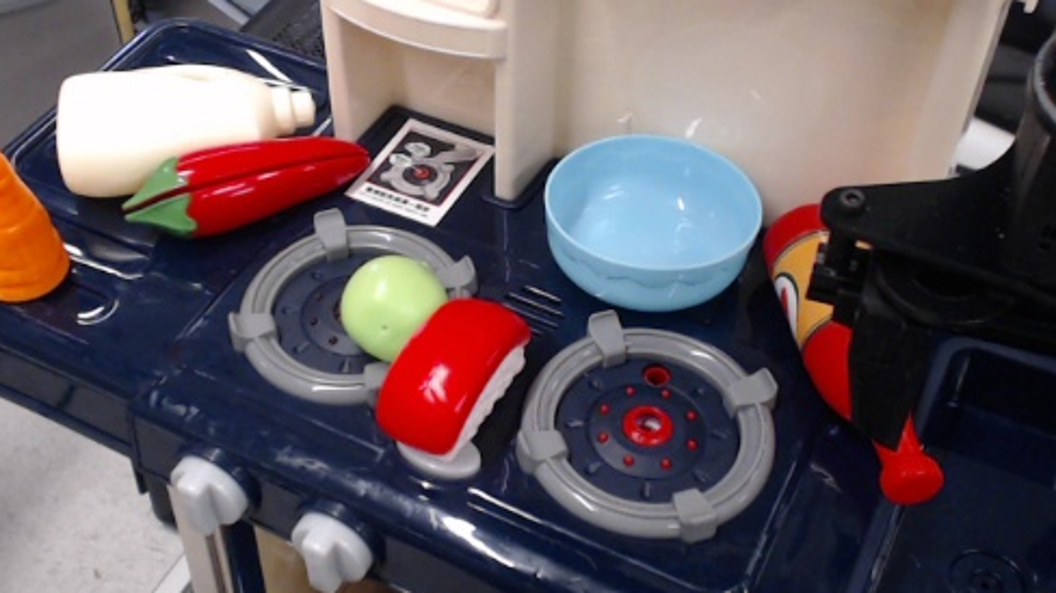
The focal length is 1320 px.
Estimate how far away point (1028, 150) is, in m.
0.27
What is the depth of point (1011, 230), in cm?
26.2
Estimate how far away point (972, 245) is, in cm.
27.2
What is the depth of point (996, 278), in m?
0.27
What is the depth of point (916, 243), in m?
0.27
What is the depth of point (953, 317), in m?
0.29
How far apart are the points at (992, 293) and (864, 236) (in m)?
0.04
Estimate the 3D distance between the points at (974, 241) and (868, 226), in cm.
2.2
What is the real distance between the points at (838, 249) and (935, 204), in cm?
2.2
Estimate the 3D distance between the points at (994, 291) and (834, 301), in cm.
3.4
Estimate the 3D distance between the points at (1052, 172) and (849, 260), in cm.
5.6
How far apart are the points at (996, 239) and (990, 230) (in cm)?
0.3
